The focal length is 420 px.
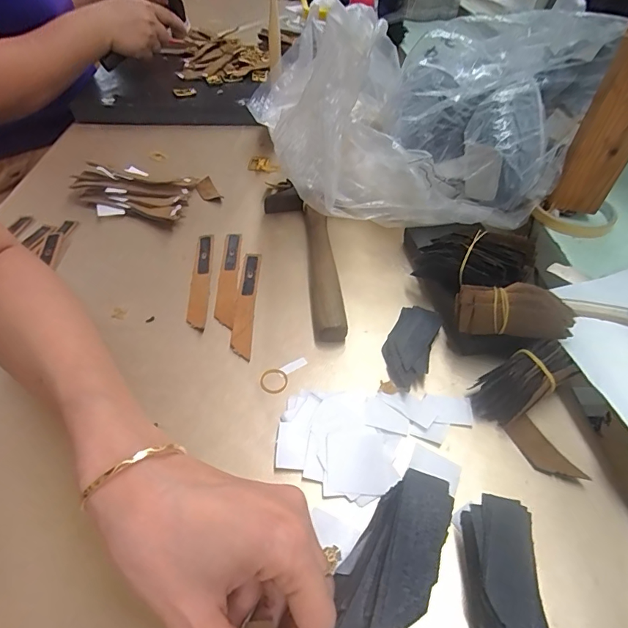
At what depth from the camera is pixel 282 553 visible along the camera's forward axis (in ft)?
0.561

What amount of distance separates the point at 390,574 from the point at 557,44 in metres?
0.511

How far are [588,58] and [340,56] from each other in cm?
26.3

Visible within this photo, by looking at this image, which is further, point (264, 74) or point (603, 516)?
point (264, 74)

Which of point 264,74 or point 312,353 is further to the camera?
point 264,74

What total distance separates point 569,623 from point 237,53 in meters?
0.796

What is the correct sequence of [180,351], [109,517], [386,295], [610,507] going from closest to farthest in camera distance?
[109,517] < [610,507] < [180,351] < [386,295]

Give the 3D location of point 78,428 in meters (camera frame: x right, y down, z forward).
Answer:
(-0.114, 0.056, 0.207)

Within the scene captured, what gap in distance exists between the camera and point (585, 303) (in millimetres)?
330

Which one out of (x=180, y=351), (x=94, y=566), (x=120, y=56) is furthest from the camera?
(x=120, y=56)

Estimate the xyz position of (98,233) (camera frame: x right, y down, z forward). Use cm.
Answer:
(-22.2, -8.3, 44.0)

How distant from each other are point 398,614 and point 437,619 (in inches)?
2.00

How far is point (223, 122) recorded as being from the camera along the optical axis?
606mm

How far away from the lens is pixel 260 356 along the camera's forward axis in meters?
0.331

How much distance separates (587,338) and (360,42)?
285mm

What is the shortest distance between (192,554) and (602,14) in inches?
20.53

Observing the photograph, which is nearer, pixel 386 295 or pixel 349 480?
pixel 349 480

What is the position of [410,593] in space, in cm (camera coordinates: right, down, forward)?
(4.3, 12.4, 18.4)

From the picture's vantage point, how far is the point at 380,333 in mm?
349

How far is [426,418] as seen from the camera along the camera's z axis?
0.292 m

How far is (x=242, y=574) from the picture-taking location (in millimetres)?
174

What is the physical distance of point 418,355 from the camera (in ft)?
1.045

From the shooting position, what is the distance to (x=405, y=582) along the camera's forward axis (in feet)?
0.609
